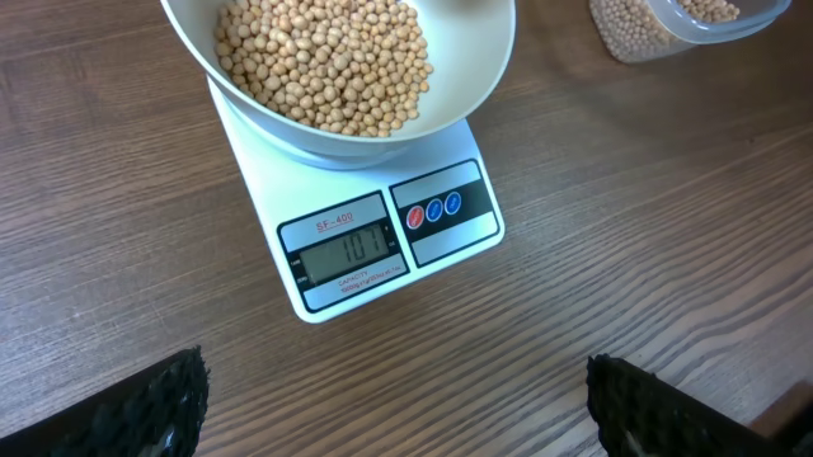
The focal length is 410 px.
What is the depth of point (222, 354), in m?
0.23
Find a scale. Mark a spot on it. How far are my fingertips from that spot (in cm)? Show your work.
Where the fingertips would meet: at (404, 375), depth ≈ 9.5 cm
Scale: at (374, 221), depth ≈ 25.7 cm
Forward = object depth − fingertip depth = 25.7 − 9.5 = 16.2 cm
Right of the fingertips ≈ -2.0 cm
Down from the fingertips ≈ -3.9 cm
Total distance = √(forward² + right² + down²) = √(16.2² + (-2.0)² + (-3.9)²) = 16.8 cm
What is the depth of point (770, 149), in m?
0.42
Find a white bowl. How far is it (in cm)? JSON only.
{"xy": [470, 26], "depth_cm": 23.9}
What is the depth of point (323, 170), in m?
0.25
